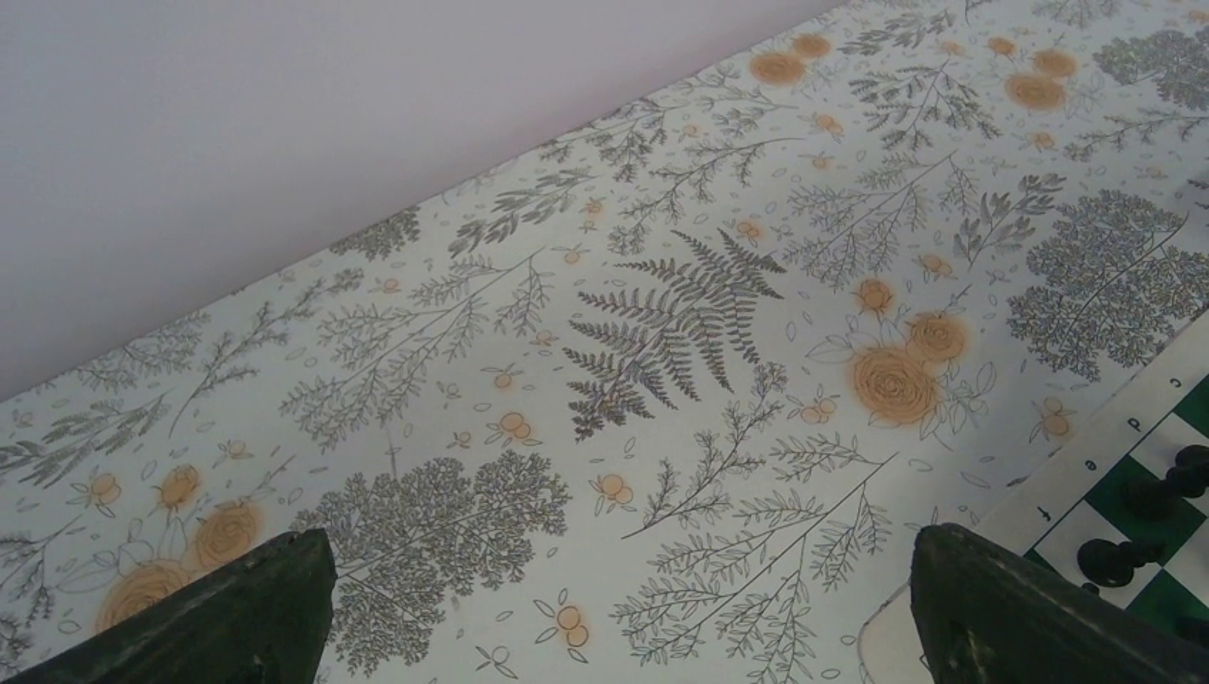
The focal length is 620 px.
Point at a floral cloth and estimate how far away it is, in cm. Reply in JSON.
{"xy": [623, 395], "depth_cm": 31.6}
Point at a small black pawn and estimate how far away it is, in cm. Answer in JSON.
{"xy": [1148, 495], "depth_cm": 27.2}
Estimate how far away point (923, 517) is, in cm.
27.8
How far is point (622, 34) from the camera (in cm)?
41.5
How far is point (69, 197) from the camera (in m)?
0.296
